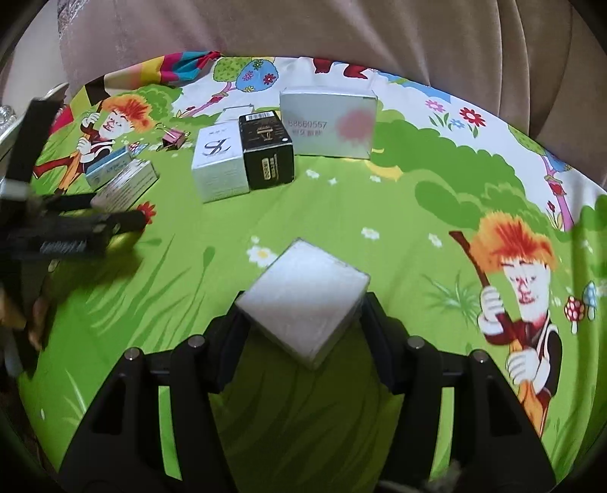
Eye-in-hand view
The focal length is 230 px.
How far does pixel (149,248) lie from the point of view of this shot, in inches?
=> Estimated at 5.8 inches.
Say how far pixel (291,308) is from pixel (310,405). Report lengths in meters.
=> approx 0.053 meters
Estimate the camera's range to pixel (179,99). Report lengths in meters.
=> About 0.356 meters from the camera.
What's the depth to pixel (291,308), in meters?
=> About 0.086 meters from the camera.
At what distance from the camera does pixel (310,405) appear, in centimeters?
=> It's about 8.9 centimeters away.
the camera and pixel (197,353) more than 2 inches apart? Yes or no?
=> Yes
